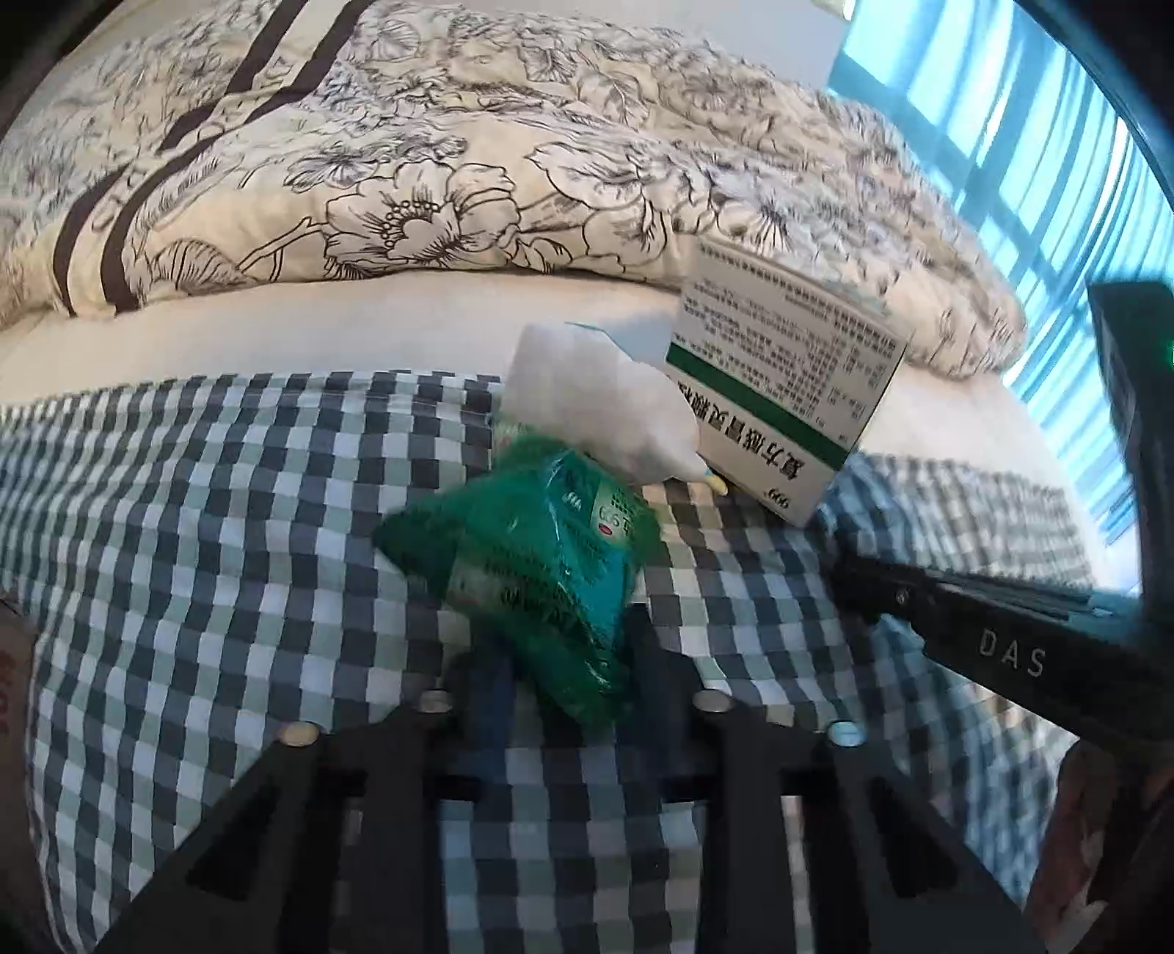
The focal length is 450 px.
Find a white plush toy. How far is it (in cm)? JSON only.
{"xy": [587, 396], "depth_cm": 12.9}
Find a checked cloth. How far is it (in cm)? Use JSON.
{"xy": [219, 551], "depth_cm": 10.9}
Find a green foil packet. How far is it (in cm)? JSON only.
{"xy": [529, 557], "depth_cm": 9.0}
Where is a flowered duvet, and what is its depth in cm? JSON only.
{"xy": [439, 147], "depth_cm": 19.6}
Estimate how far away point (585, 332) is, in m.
0.131
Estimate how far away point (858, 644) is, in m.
0.133
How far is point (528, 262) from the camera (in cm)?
23.5
